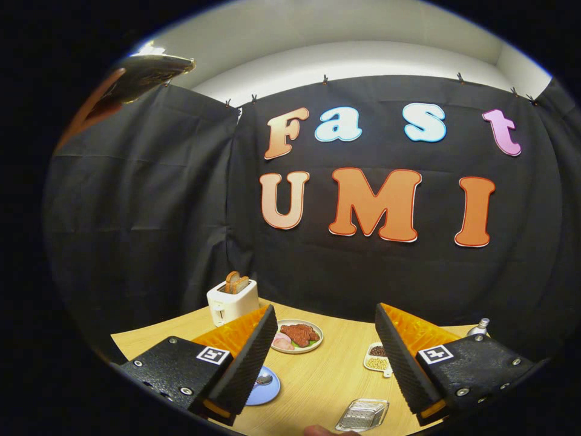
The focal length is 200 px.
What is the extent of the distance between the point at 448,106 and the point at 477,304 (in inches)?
38.56

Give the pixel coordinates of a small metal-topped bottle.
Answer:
[480,327]

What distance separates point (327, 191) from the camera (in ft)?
2.692

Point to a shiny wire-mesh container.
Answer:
(363, 413)

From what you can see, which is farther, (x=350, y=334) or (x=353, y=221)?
(x=353, y=221)

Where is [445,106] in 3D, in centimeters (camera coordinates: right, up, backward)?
(61.3, 57.0, -50.8)

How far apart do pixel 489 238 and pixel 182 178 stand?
1448mm

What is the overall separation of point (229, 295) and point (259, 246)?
0.485 metres

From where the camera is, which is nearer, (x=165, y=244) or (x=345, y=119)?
(x=345, y=119)

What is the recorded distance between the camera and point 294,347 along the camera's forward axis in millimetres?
496

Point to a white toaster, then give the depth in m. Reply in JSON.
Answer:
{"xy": [232, 302], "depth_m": 0.551}

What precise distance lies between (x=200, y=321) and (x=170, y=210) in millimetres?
631

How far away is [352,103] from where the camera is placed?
0.748m

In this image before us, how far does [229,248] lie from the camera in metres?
1.118

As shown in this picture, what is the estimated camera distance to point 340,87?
2.552 ft

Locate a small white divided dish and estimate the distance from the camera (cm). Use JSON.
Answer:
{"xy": [378, 361], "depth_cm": 36.6}

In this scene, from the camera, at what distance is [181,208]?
95.8 centimetres

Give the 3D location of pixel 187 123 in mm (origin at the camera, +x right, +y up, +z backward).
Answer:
(-640, 626, -924)

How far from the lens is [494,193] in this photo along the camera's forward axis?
43.1cm

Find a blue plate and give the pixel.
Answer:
(267, 390)

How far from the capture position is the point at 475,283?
465 mm

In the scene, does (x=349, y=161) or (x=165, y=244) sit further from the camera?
(x=165, y=244)
